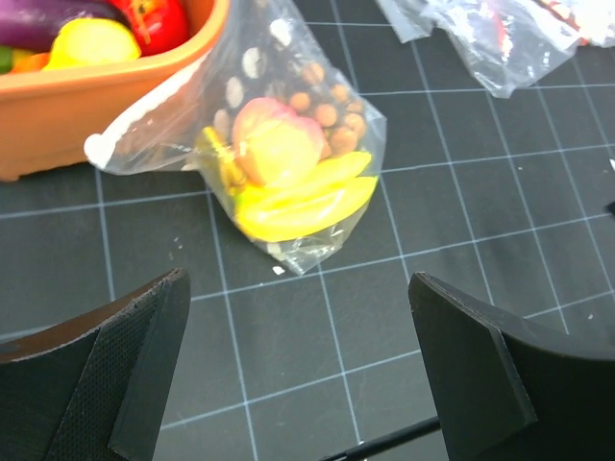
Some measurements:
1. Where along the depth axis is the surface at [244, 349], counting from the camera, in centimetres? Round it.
Looks like 37 cm.
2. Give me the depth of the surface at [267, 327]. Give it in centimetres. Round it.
38 cm, roughly.
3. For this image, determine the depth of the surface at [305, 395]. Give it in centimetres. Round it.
Maybe 38 cm.
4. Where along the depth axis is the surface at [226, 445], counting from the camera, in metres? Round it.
Estimated at 0.35 m.
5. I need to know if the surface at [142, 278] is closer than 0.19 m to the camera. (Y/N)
N.
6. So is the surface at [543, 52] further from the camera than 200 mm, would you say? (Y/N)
Y.
